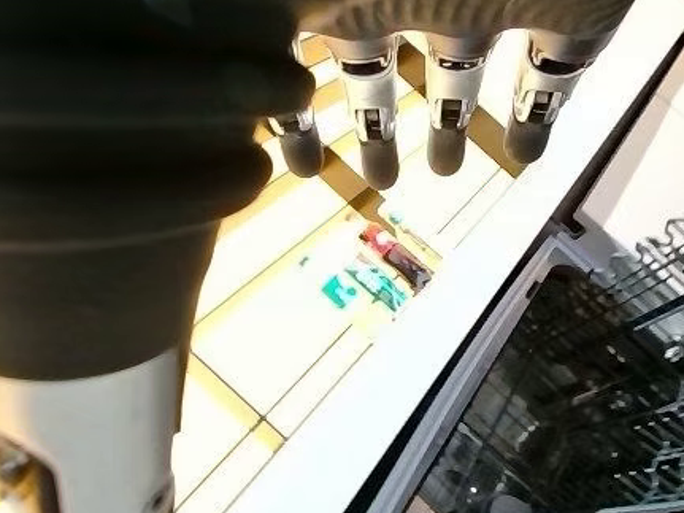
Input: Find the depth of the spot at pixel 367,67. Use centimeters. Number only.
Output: 15.4
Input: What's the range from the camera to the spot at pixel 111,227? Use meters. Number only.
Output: 0.065
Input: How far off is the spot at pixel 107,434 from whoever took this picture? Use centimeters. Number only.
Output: 8.4
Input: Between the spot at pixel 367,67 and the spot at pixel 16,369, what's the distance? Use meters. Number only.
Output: 0.120
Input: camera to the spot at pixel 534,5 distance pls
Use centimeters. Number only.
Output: 8.8
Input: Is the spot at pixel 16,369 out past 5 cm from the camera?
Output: yes
